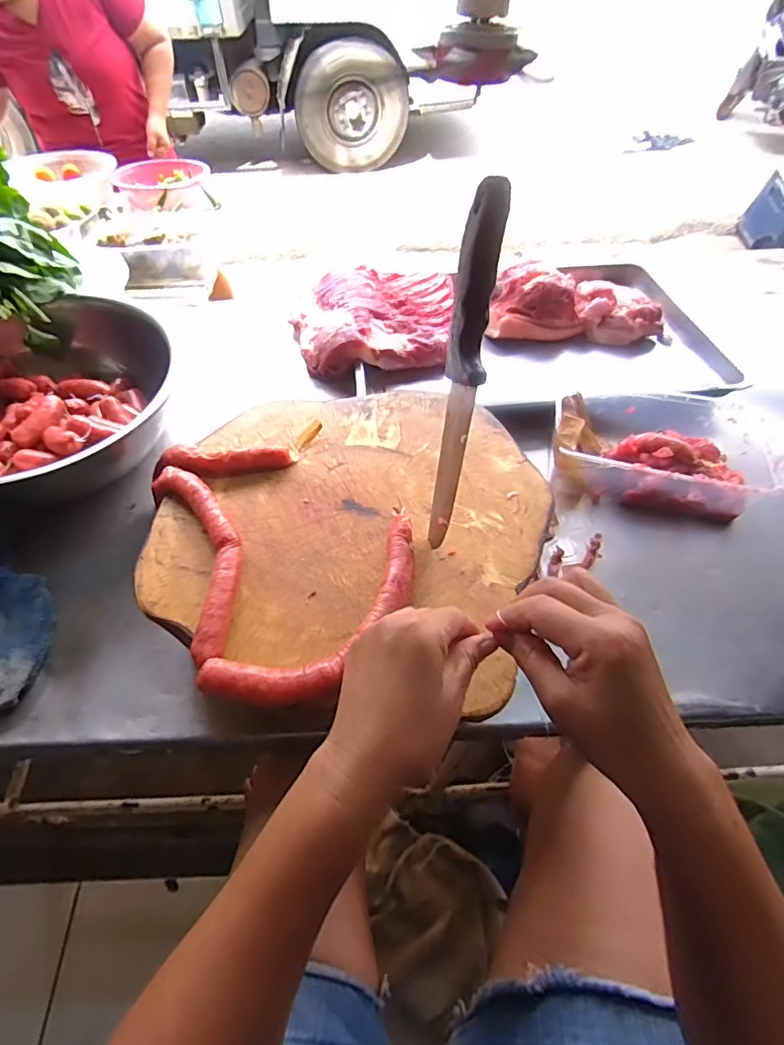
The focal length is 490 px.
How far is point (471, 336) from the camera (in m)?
0.379
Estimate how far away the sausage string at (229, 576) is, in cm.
48.5
